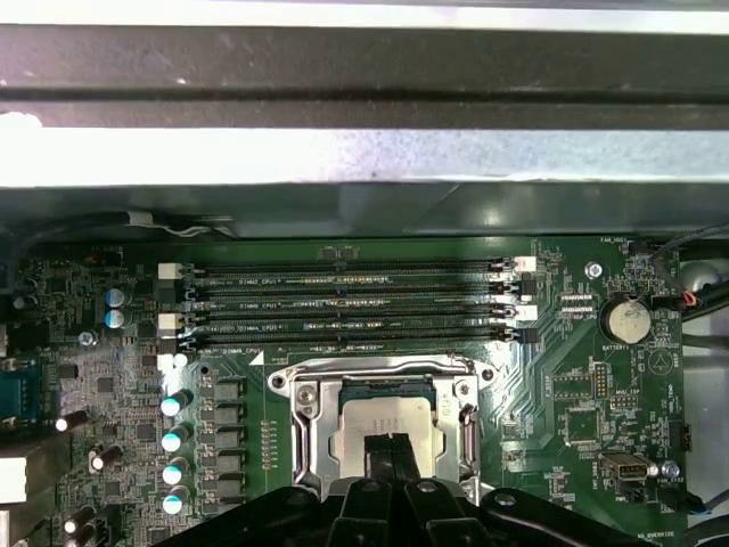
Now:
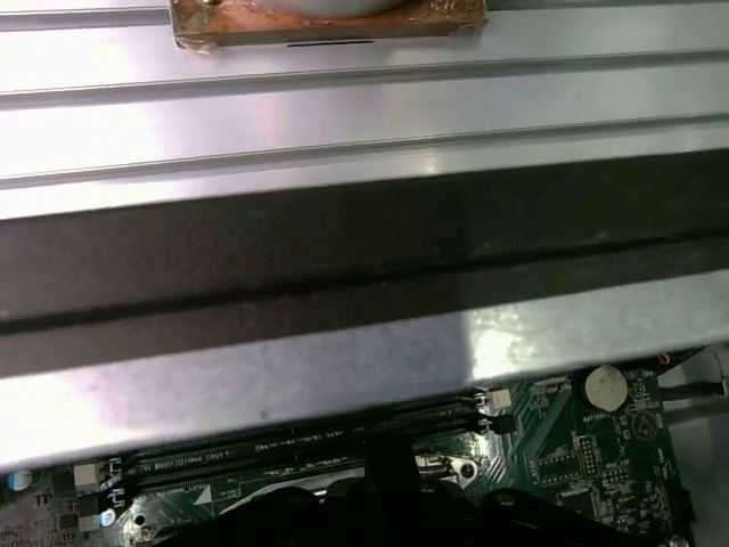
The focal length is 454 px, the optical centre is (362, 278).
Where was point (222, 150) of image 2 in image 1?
hidden
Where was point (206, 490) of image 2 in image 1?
[260, 355]
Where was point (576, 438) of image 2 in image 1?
[593, 363]
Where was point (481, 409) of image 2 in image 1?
[508, 321]
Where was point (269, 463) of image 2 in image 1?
[315, 339]
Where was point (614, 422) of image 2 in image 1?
[631, 355]
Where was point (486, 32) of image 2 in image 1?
out of view
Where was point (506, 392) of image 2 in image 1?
[534, 308]
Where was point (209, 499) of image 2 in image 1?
[261, 362]
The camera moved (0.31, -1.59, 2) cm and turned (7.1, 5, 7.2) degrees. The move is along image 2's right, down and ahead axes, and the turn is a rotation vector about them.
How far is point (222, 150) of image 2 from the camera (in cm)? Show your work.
Same point in image 1: hidden, so can't triangulate
Estimated depth ≈ 21.3 cm
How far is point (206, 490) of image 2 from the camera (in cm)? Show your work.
Same point in image 1: (260, 355)
Lens distortion: small
With the camera's turn undone = (260, 355) rotated by (-7.1, -5, -7.2) degrees = (228, 432)
Shift in y = 432 - 490 = -58 px
Pixels from centre = 432 - 278 = 154 px
Depth = (focal length * move down - pixels from centre * move ahead) / shift = (454 * (-1.59) - 154 * 2) / (-58) = (-721.86 - 308) / (-58) = -1029.86 / (-58) = 17.8 cm
